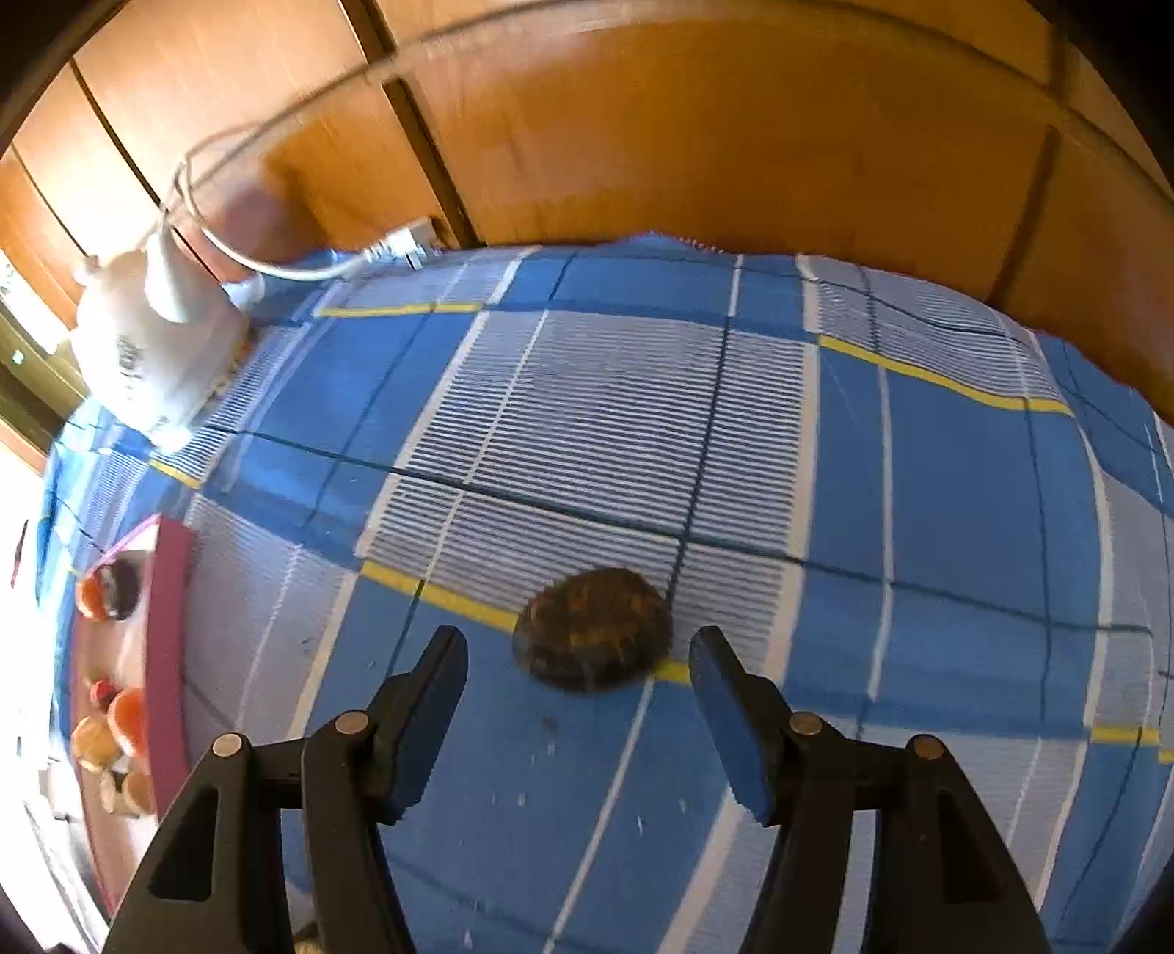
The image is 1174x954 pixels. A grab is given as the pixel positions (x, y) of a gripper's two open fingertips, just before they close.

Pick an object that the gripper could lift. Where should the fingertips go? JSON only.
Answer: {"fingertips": [[531, 711], [667, 558]]}

